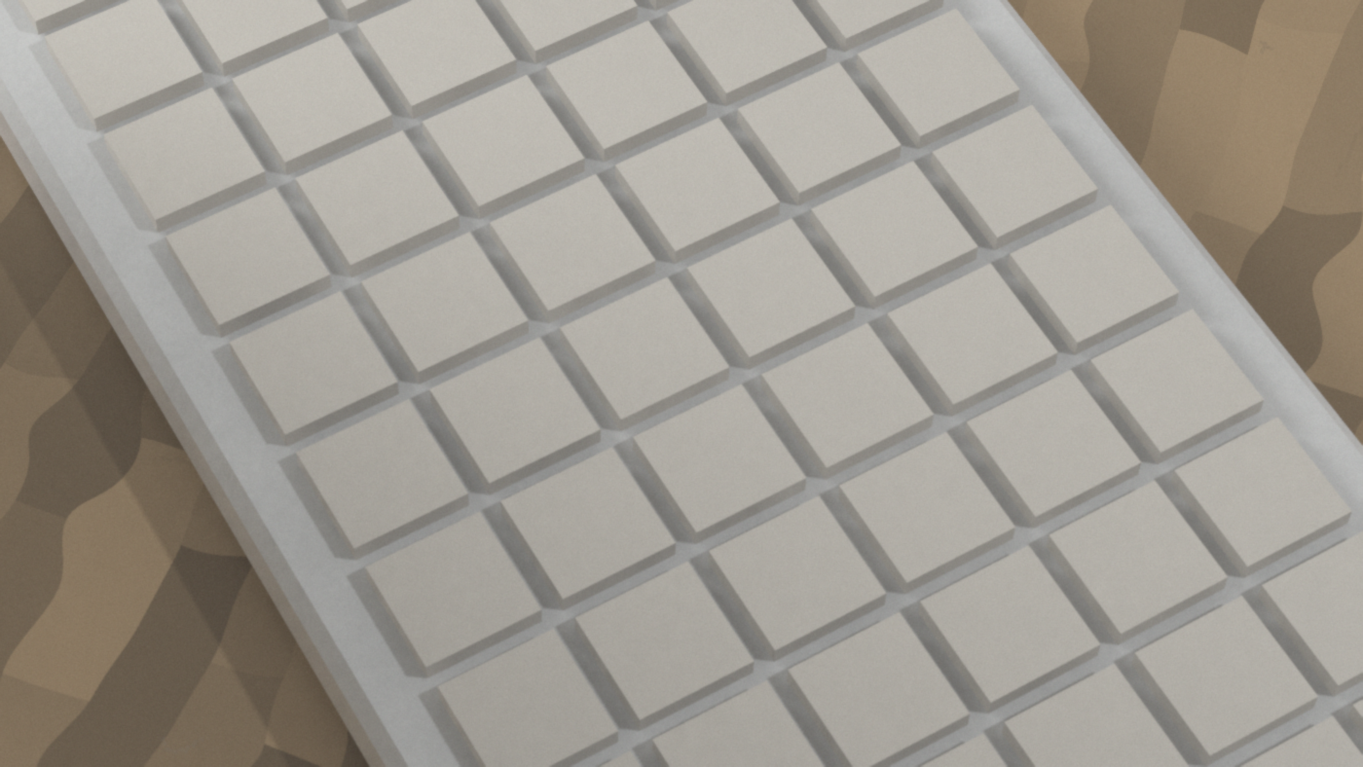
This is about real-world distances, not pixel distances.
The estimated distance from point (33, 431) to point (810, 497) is 10 centimetres.
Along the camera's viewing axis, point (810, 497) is 43 centimetres out.
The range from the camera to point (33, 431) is 45 centimetres.
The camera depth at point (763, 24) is 46 centimetres.
